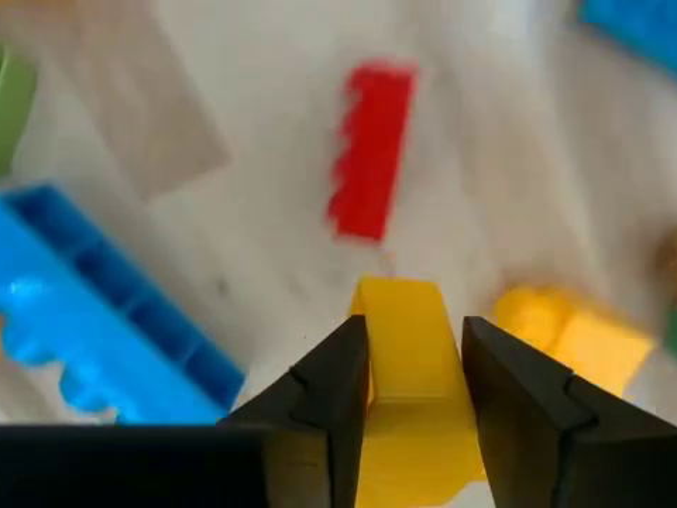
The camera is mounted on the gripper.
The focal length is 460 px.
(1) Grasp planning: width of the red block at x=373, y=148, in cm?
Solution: 2.2 centimeters.
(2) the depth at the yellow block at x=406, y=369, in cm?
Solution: 9.1 centimeters.
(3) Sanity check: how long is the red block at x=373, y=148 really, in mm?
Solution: 64 millimeters.
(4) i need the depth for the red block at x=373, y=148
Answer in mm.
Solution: 164 millimeters.
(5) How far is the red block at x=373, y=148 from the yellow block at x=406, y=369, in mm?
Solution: 95 millimeters.
